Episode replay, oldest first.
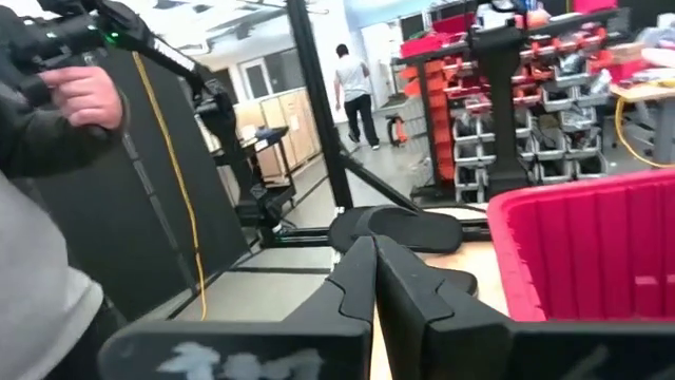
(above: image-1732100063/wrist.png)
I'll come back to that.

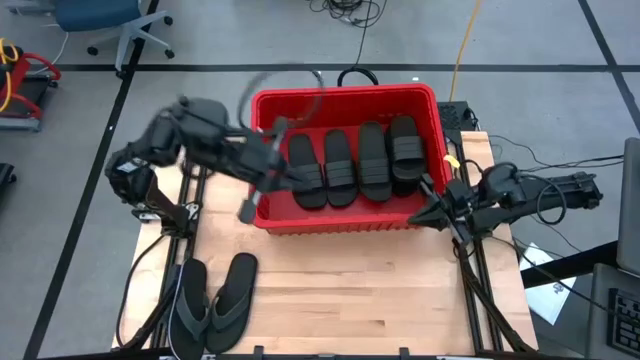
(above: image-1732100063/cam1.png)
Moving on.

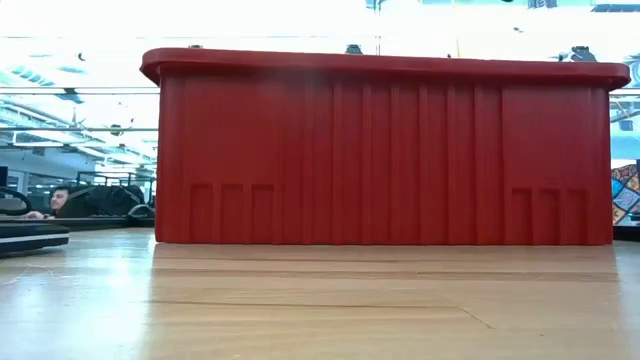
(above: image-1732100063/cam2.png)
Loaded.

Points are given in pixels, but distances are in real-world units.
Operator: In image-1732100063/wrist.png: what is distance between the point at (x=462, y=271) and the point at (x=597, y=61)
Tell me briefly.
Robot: Around 1.83 meters.
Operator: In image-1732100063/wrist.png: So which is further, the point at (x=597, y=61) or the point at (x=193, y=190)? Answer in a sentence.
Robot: The farther one is the point at (x=193, y=190).
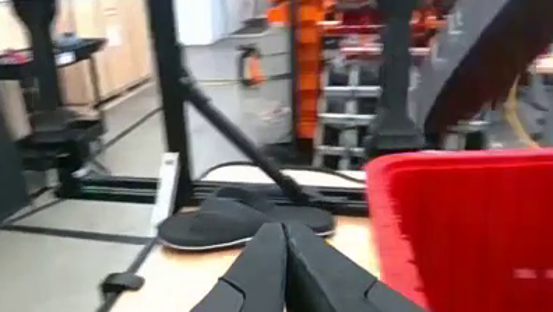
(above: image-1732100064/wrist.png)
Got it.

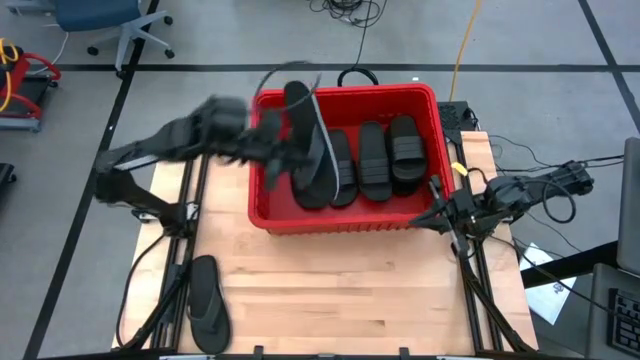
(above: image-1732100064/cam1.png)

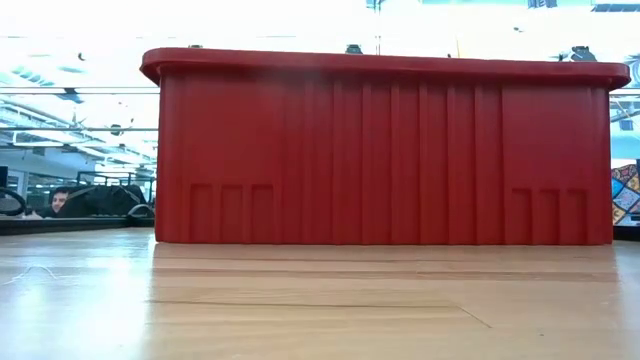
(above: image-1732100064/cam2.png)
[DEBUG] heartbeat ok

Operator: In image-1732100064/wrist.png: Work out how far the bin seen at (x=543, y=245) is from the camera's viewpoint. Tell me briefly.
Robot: Maybe 0.50 meters.
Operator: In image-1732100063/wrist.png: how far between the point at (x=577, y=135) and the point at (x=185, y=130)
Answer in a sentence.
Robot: The distance is about 2.56 meters.
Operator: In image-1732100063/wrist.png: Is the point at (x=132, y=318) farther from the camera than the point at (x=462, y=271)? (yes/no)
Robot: yes
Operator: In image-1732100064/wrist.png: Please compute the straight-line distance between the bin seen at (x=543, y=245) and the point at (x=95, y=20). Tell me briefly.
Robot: 3.63 meters
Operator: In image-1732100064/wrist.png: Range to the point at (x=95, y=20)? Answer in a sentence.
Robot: It's 3.48 meters away.
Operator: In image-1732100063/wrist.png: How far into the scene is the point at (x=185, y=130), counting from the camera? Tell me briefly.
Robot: Close to 2.47 meters.
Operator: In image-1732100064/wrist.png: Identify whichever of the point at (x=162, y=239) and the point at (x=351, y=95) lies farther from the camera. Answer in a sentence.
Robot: It would be the point at (x=351, y=95).
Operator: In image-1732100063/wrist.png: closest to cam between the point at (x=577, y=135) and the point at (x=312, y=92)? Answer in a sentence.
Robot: The point at (x=312, y=92) is in front.
